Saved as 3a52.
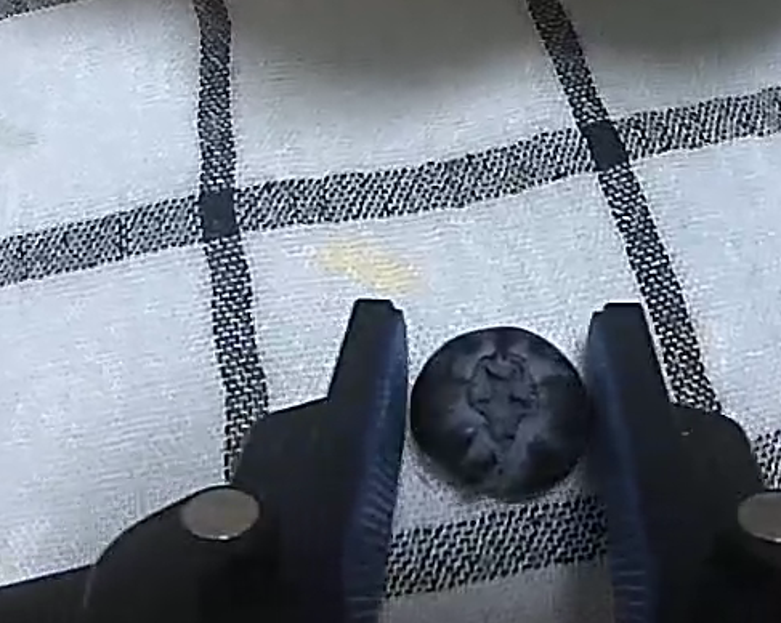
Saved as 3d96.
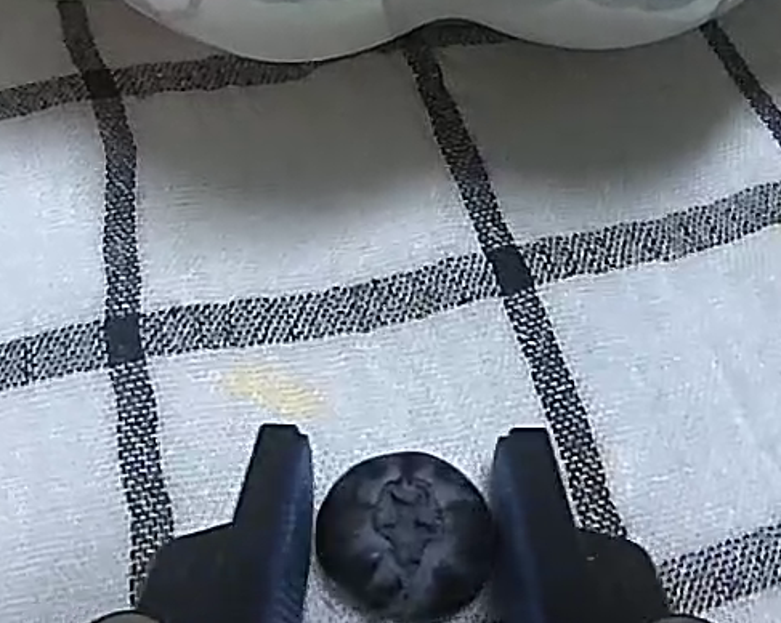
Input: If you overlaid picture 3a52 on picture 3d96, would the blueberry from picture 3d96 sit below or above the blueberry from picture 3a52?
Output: below
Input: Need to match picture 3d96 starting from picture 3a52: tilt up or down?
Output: up
